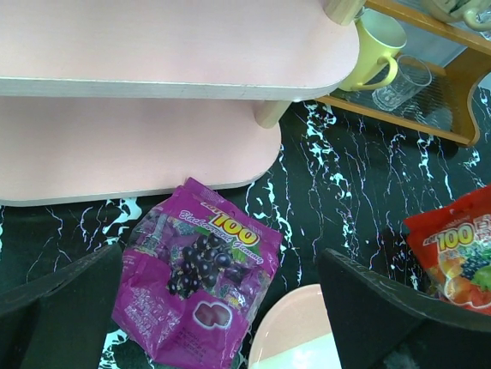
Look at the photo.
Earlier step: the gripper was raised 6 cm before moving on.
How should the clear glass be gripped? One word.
Gently
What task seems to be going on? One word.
Tidying
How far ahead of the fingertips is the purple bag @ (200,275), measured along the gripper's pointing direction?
72 mm.
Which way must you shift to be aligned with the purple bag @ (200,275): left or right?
Left.
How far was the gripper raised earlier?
6 cm
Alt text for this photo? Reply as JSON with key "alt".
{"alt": "Gripper above a dark marbled surface with two colourful fruit-pictured bags, near pale shelves and a wooden rack of cups"}
